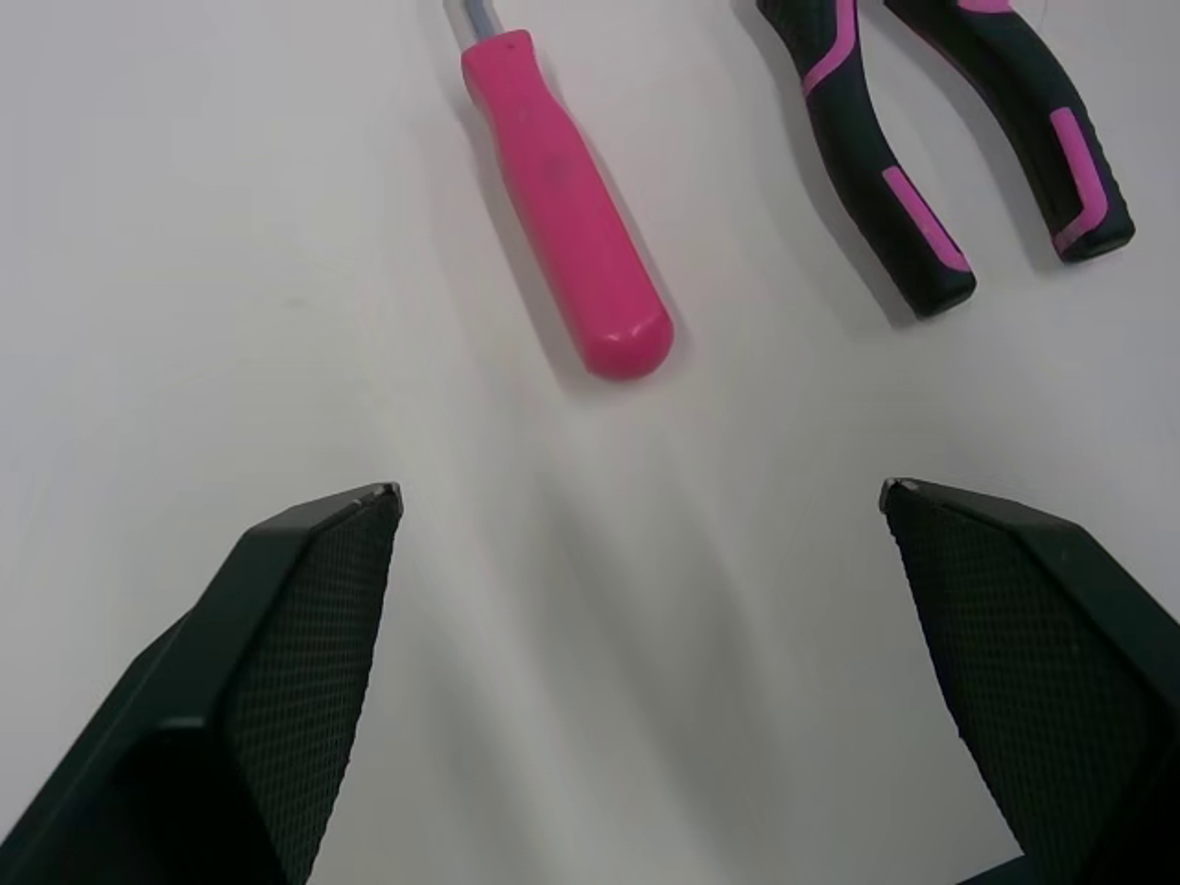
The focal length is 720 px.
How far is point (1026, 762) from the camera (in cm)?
7.1
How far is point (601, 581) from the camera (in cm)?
15.6
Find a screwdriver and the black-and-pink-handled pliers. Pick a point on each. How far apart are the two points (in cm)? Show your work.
Screwdriver: pixel (616, 314), depth ≈ 15.3 cm
Black-and-pink-handled pliers: pixel (985, 37), depth ≈ 16.4 cm
Difference in the image plane ≈ 11.0 cm
Depth difference = 16.4 − 15.3 = 1.1 cm
Distance = √(difference in the image plane² + depth difference²) = √(11.0² + 1.1²) = 11.1 cm
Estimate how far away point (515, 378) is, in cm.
16.9
